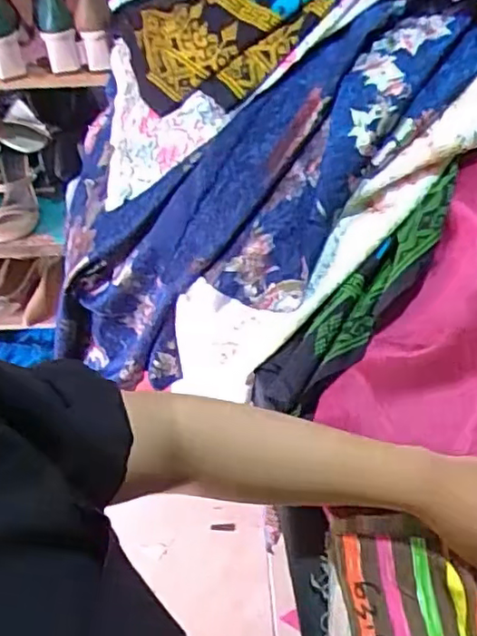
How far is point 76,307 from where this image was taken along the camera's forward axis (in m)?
0.830

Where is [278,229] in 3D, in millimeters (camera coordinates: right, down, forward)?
(39, -84, 596)

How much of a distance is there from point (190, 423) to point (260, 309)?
19.4 cm

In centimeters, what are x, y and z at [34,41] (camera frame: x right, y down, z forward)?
(-38.9, -52.6, 121.7)

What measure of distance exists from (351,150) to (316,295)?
134 millimetres

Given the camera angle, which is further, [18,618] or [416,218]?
[416,218]

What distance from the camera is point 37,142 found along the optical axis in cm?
127.5

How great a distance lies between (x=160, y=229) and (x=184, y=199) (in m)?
0.042

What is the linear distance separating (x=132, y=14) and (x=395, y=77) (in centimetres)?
43.5

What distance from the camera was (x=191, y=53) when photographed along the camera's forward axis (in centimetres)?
69.9

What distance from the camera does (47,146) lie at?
1.273m

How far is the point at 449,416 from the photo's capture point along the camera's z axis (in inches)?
19.64

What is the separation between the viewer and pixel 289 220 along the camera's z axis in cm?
58.9

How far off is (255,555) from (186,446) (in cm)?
103.0

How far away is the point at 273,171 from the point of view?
62.0 cm

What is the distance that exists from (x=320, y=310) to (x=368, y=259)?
63 mm

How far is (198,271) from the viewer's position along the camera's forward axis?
0.643 meters

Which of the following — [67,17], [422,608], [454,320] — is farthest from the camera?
[67,17]

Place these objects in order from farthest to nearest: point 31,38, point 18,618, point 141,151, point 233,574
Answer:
point 233,574
point 31,38
point 141,151
point 18,618

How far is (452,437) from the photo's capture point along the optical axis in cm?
49.6

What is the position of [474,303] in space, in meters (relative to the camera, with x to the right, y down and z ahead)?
(0.203, -0.012, 0.530)

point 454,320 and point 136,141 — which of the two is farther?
point 136,141

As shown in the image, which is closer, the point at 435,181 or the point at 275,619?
the point at 435,181
